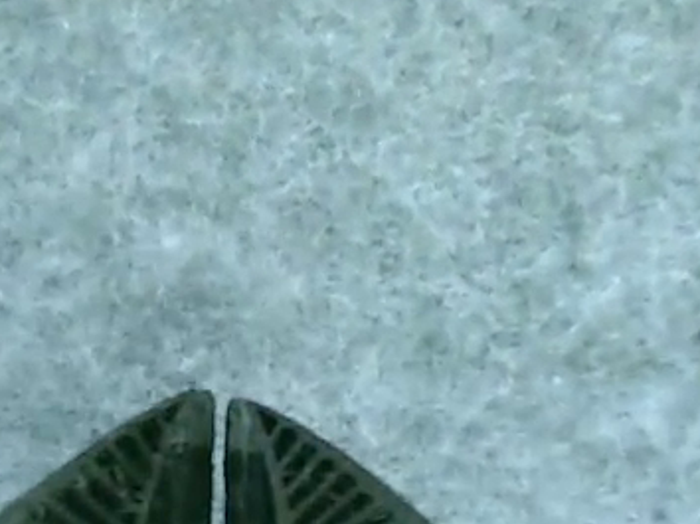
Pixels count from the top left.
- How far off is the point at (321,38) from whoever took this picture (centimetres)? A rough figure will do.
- approx. 14 cm
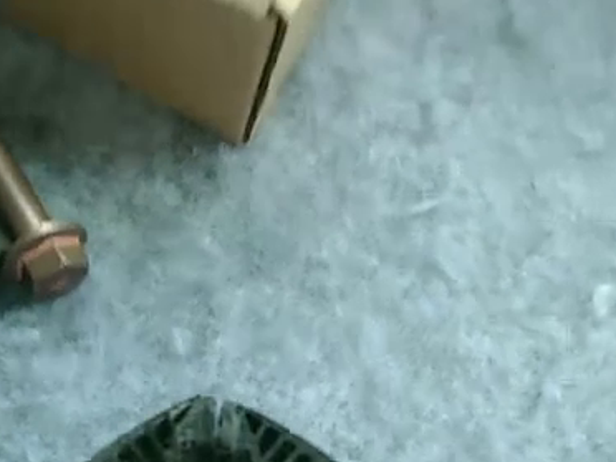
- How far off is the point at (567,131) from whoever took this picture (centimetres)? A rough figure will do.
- approx. 22 cm
